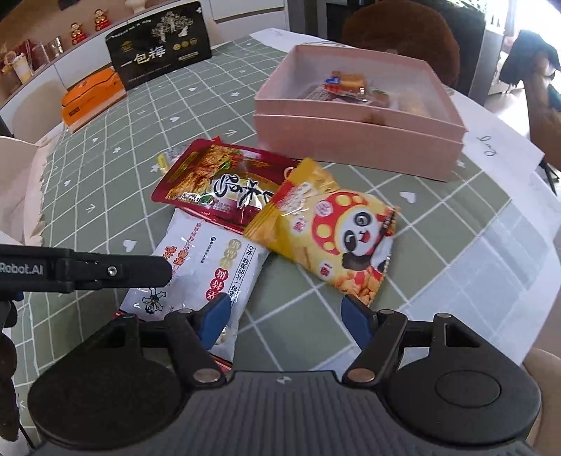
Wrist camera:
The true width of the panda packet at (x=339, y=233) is 6.5 centimeters.
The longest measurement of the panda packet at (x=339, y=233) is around 9.6 centimeters.
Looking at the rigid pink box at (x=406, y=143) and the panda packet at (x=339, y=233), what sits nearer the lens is the panda packet.
